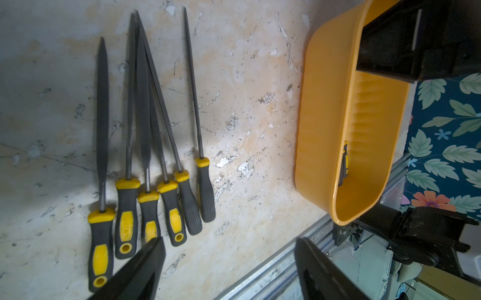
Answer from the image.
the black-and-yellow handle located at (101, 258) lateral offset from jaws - Left: 101 mm
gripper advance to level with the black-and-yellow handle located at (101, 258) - 17 mm
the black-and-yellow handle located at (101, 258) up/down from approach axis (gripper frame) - Down: 39 mm
